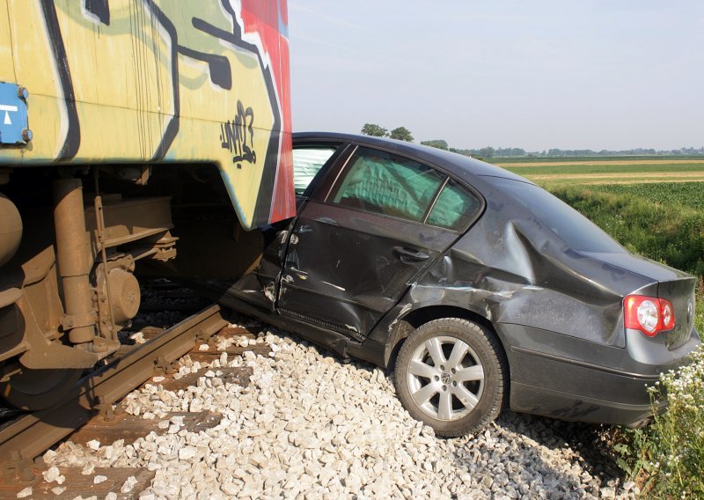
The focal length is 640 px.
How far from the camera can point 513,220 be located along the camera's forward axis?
4.36 meters

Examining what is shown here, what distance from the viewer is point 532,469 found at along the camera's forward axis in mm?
3977

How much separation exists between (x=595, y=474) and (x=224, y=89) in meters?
3.50

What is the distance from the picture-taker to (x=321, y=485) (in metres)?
3.43

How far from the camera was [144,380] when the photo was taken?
464 cm

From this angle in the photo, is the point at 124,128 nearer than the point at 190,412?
Yes

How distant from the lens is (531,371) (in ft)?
13.2

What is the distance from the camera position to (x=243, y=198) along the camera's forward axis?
452cm

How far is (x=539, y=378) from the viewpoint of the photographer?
4.00m

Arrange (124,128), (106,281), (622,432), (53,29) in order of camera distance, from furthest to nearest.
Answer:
(622,432) > (106,281) > (124,128) > (53,29)

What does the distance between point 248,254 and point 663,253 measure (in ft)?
38.7

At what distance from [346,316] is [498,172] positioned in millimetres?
1672

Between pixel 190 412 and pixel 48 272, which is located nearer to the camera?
pixel 48 272

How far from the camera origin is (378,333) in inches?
185

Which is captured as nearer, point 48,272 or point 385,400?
point 48,272

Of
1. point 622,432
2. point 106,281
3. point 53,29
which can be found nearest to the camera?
point 53,29

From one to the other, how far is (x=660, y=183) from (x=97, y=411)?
56.8 metres

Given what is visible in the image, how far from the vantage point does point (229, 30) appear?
432 centimetres

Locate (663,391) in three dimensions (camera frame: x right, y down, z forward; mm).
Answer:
(1896, 861, 3912)

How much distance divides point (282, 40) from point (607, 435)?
4.00 m

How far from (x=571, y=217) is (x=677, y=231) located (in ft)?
41.3

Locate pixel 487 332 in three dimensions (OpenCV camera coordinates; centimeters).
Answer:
(89, 54, 423)

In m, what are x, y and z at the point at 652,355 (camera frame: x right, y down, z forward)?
(1.81, 0.63, 3.86)
